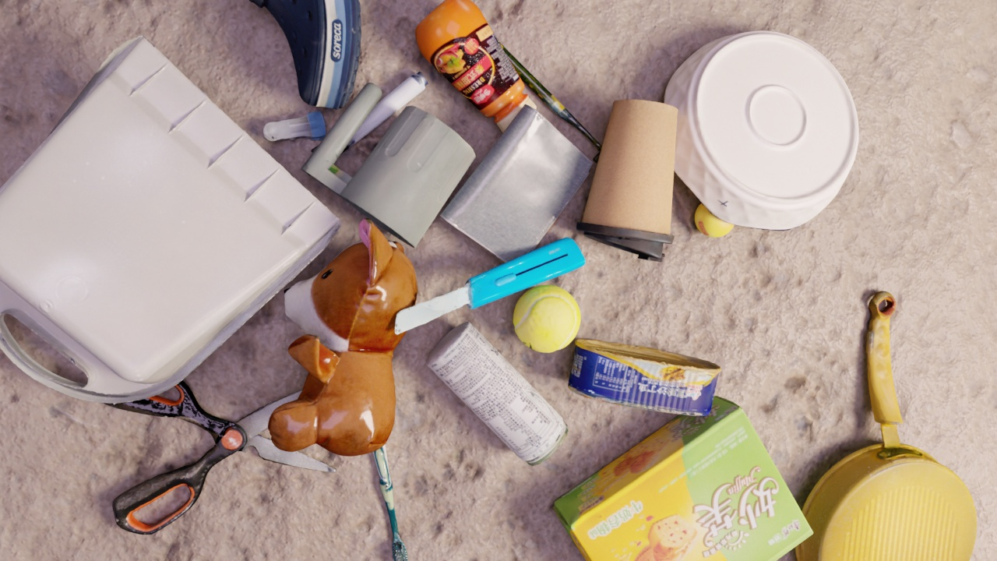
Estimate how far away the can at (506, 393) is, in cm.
68.9
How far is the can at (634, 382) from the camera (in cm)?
70.5
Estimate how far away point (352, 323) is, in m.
0.561
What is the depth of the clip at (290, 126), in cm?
66.4
